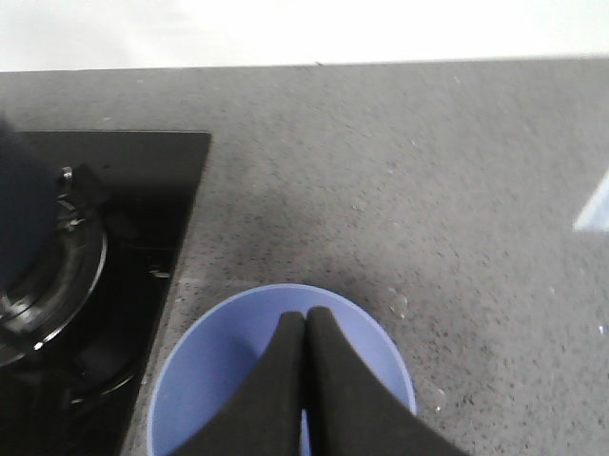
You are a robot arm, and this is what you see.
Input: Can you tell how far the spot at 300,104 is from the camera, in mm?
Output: about 493 mm
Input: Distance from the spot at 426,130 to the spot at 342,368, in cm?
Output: about 40.1 cm
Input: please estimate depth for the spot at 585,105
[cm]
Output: about 44.9 cm
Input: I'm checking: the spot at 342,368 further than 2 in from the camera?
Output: yes
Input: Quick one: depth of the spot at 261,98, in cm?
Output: about 50.5 cm
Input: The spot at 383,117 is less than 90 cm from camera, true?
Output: yes
